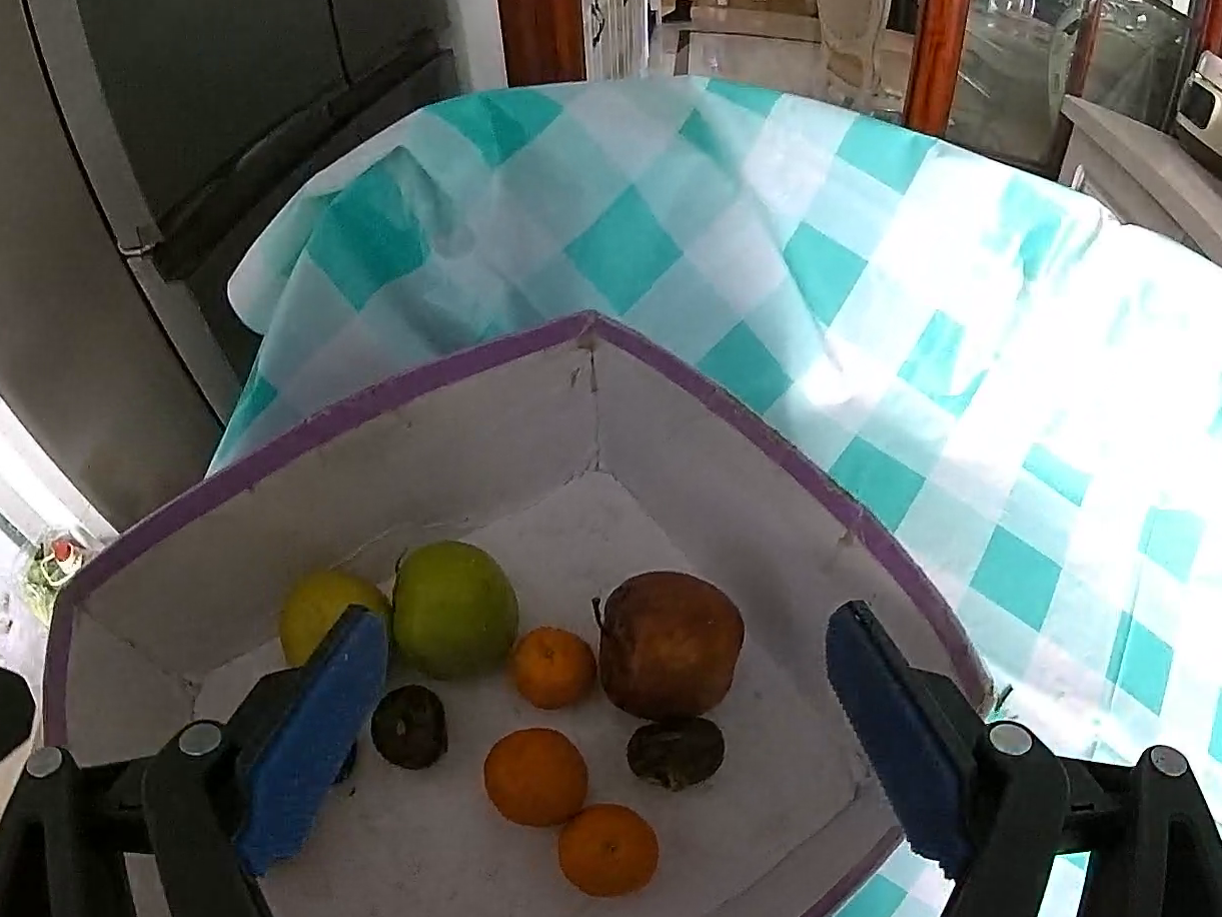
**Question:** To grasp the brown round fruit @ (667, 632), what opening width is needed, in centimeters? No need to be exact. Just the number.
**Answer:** 6

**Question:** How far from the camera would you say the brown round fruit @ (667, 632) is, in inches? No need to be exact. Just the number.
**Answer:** 9

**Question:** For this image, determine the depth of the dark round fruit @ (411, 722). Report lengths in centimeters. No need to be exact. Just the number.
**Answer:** 25

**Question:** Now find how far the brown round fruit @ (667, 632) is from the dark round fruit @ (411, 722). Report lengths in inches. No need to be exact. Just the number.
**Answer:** 5

